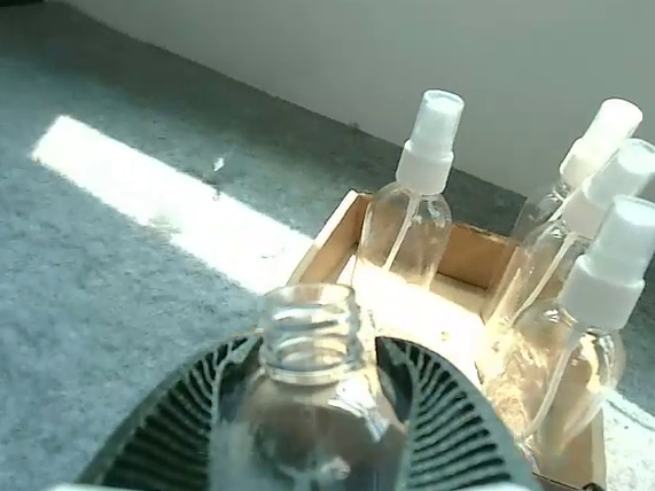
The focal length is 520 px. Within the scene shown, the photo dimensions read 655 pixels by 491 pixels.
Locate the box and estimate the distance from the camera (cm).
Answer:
(333,233), 28.6 cm

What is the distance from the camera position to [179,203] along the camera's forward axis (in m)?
0.38

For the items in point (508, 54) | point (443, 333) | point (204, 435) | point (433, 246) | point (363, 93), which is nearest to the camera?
point (204, 435)

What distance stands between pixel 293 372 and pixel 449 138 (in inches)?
5.24

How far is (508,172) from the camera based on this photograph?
1.498 feet

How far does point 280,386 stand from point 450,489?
3.9cm

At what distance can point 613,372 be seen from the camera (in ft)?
0.59

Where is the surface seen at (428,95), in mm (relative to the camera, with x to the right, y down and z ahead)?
(40, -59, 204)

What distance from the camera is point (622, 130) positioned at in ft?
0.69

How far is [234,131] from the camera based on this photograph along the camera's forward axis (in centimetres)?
47.8

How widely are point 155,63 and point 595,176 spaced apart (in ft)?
1.66

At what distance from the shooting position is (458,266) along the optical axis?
1.137 feet

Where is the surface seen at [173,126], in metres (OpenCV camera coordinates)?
(-0.137, -0.106, 0.467)

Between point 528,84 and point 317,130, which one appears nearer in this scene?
point 528,84

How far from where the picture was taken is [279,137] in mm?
483

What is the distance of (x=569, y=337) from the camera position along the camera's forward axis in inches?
7.01

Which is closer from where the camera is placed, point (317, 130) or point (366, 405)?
point (366, 405)

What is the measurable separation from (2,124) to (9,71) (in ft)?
0.37
